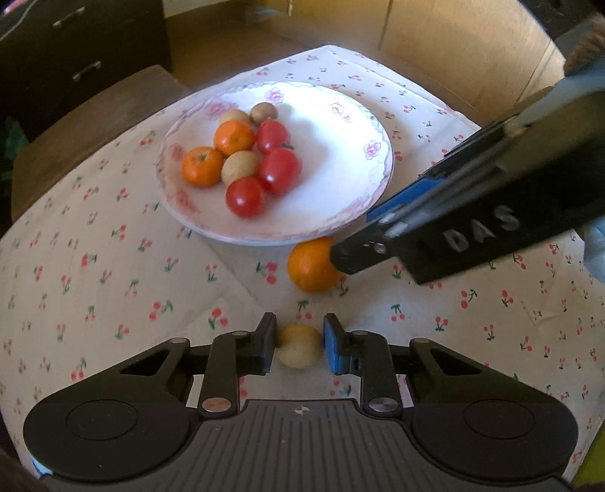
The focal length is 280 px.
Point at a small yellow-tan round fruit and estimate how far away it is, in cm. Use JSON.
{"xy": [300, 346], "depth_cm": 13.8}
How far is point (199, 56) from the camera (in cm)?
79.2
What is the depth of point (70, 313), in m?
0.16
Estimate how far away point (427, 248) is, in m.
0.07
